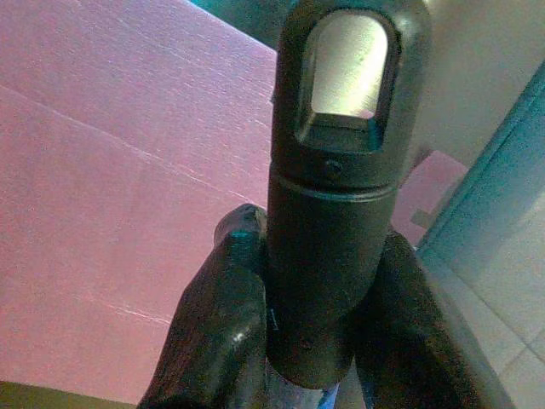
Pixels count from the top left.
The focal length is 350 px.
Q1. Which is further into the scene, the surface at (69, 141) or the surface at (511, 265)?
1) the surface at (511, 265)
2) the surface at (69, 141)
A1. 1) the surface at (511, 265)

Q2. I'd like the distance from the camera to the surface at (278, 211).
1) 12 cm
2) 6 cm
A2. 2) 6 cm

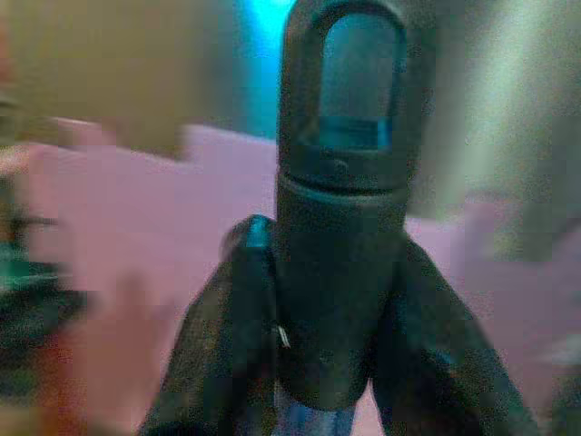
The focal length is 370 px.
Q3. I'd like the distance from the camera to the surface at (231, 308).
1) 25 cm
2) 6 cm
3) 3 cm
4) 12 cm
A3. 2) 6 cm

